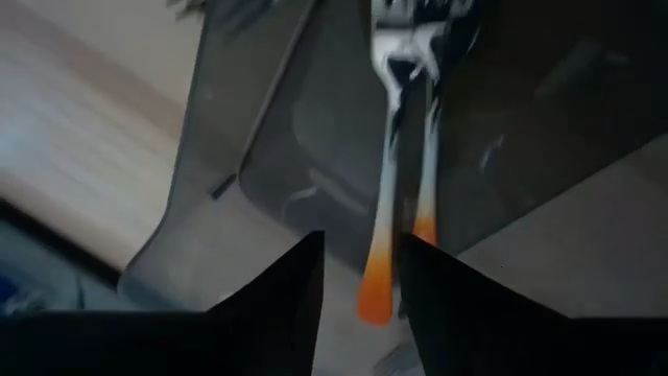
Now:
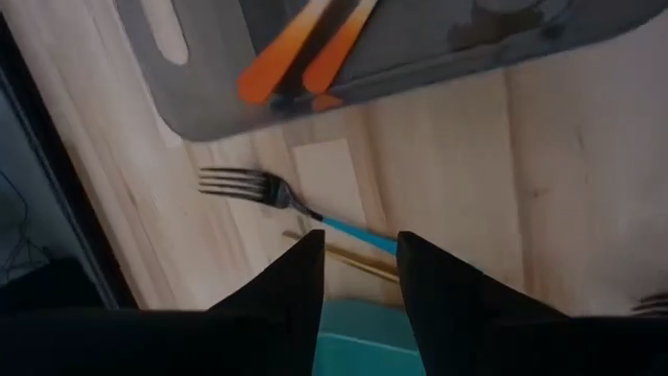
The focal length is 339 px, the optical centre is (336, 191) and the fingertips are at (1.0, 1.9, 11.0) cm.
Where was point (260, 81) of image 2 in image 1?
[379, 309]
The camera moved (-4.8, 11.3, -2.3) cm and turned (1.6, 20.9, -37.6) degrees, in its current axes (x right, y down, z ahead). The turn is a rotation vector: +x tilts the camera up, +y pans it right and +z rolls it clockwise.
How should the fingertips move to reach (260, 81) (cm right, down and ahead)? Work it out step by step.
Same point in image 1: (379, 309)
Lens distortion: small
Corrected for the turn = (379, 309) rotated by (-1.6, -20.9, 37.6) degrees = (171, 287)
Parallax in y = 287 − 81 = 206 px
Pixels from centre = 287 − 191 = 96 px
Depth = (focal length × move down − pixels from centre × move ahead) ÷ parallax = (339 × 11.3 − 96 × (-2.3)) ÷ 206 = (3830.7 − (-220.8)) ÷ 206 = 4051.5 ÷ 206 = 19.7 cm
Right of the camera = (x − centre x) × depth ÷ focal length = (260 − 336) × 19.7 ÷ 339 = -4.4 cm
Down from the camera = (y − centre y) × depth ÷ focal length = (81 − 191) × 19.7 ÷ 339 = -6.4 cm
From the fingertips = (right, down, depth) − fingertips = (-4.4, -6.4, 19.7) − (1.0, 1.9, 11.0) = (-5.4, -8.3, 8.7) cm
Between the fingers? no
